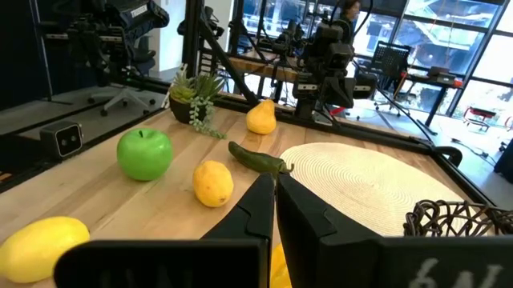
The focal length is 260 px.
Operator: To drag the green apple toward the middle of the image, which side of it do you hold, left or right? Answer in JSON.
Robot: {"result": "right"}
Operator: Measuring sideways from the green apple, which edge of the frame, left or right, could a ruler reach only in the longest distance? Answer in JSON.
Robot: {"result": "right"}
